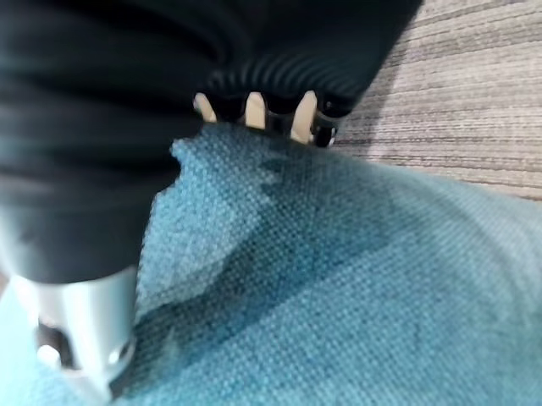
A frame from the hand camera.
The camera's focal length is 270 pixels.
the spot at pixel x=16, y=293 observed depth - 4 inches.
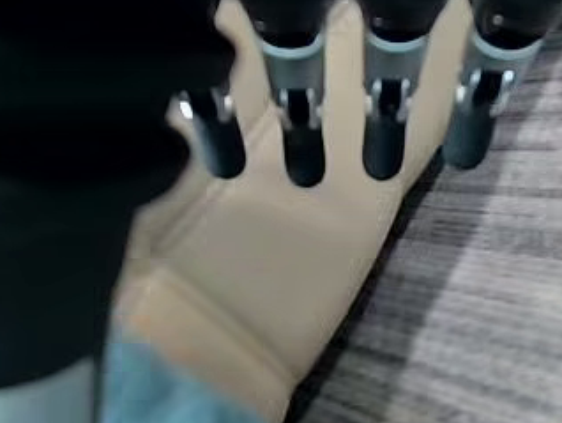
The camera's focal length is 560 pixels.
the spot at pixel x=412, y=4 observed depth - 4 inches.
